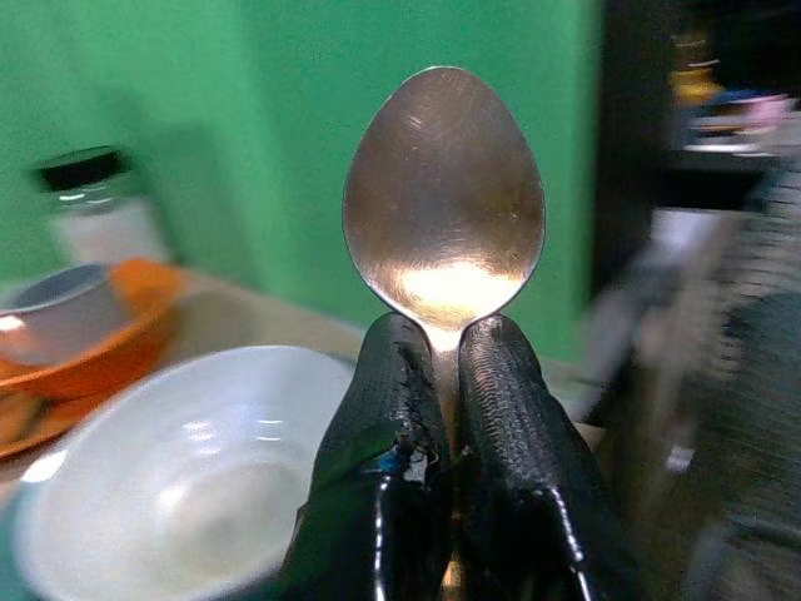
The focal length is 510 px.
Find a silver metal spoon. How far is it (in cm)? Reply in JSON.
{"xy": [443, 187], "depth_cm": 10.7}
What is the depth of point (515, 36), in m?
0.224
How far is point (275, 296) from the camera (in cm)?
48.9
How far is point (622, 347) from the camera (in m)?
0.378
